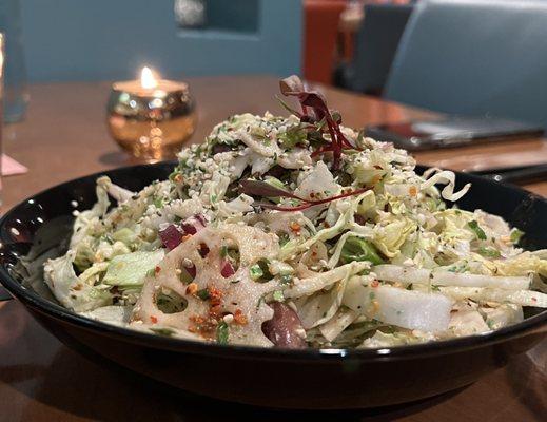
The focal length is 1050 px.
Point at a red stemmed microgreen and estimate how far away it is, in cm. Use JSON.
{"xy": [282, 193], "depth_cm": 55.0}
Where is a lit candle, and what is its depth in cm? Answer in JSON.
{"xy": [151, 115], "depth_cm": 90.2}
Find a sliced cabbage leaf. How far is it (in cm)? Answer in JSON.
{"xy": [398, 306], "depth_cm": 49.3}
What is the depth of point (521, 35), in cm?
129.4
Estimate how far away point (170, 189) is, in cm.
61.1
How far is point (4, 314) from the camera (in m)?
0.585
